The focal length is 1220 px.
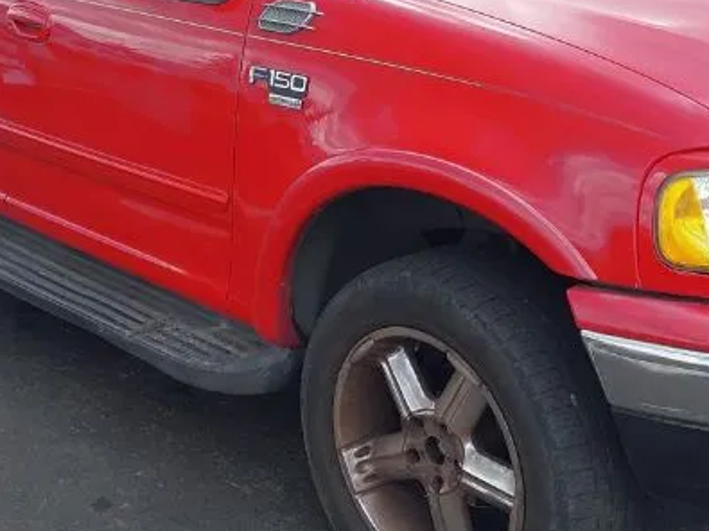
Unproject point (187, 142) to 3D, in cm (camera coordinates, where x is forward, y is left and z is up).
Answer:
(302, 41, 30)

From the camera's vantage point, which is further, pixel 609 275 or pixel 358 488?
pixel 358 488

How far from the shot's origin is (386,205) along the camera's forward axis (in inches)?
107

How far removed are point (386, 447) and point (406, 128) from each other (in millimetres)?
761

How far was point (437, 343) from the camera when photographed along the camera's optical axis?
2.50 metres

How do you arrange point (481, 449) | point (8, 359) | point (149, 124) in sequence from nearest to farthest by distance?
point (481, 449) → point (149, 124) → point (8, 359)

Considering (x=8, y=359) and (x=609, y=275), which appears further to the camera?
(x=8, y=359)

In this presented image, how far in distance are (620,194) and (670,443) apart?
45cm

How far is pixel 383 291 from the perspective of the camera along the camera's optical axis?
2.57 metres

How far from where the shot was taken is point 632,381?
7.12 feet

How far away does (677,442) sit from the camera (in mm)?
2177

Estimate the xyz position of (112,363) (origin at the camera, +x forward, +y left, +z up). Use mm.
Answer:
(4165, 805, -321)

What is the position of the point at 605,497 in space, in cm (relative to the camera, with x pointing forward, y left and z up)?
(235, -48, -44)

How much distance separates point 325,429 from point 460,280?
57cm

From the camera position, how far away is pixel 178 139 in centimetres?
304

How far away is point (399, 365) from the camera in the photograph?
266 cm

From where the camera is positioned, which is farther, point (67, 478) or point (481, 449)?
point (67, 478)

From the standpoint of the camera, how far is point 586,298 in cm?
222

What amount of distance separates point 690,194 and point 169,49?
56.5 inches

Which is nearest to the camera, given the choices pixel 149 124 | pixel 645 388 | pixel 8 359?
pixel 645 388

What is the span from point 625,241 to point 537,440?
43 cm

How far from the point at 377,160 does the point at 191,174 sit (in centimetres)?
70

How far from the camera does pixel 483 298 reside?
2.41m
